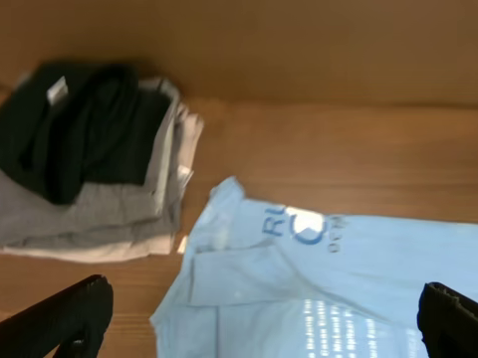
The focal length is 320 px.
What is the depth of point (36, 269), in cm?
48.7
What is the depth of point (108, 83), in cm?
41.0
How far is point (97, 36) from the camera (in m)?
0.445
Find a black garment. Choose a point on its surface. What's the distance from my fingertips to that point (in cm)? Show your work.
Where the fingertips would meet: pixel (264, 294), depth ≈ 9.5 cm
Black garment: pixel (74, 142), depth ≈ 40.9 cm
Ahead = object depth − fingertip depth = 40.9 − 9.5 = 31.4 cm
Right of the fingertips ≈ -24.5 cm
Down from the fingertips ≈ -8.1 cm
Total distance = √(ahead² + right² + down²) = √(31.4² + (-24.5)² + (-8.1)²) = 40.6 cm
